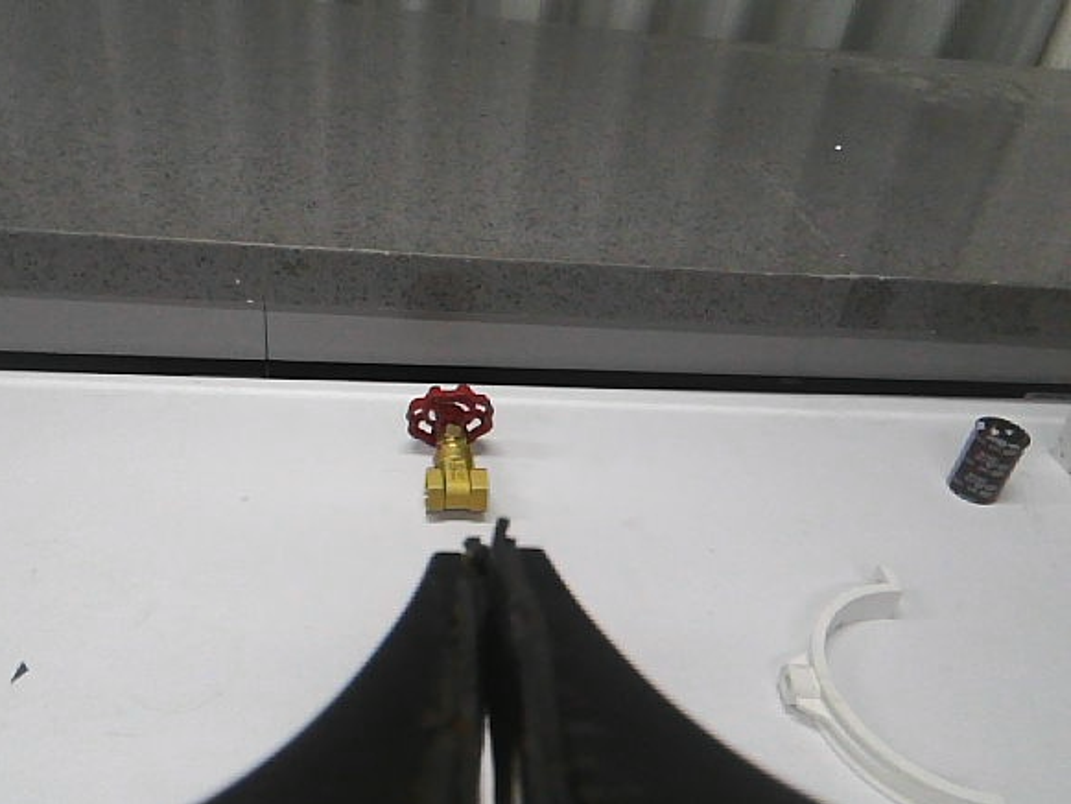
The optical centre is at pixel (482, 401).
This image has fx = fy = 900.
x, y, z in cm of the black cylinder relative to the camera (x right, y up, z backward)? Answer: (29.9, -2.4, -53.2)
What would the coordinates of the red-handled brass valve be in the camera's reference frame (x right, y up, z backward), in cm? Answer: (-2.1, -1.1, -53.0)
